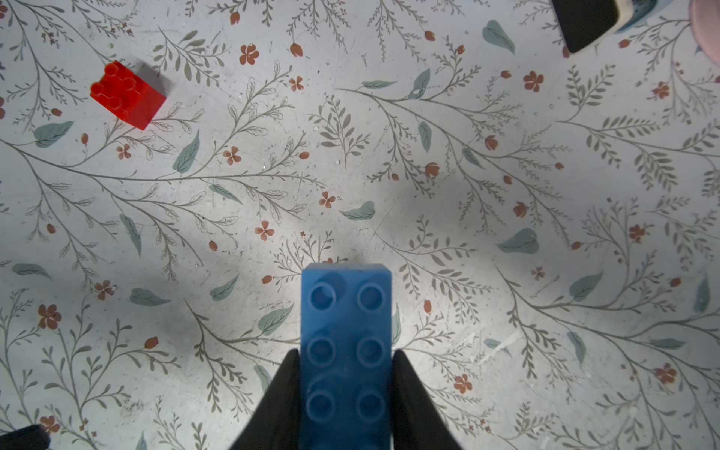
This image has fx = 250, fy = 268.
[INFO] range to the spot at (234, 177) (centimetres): 20
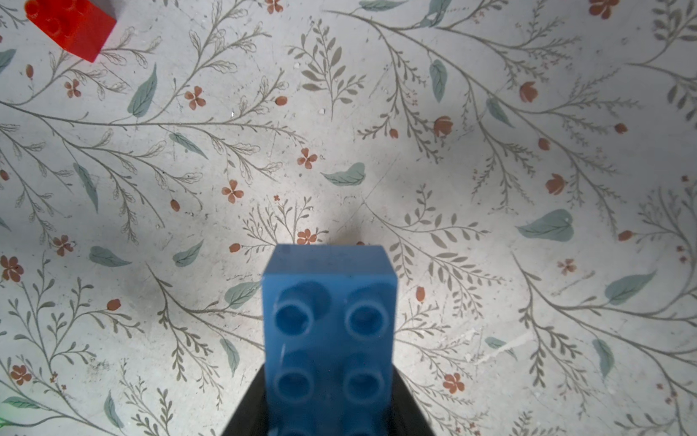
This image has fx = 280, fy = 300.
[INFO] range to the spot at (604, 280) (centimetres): 19
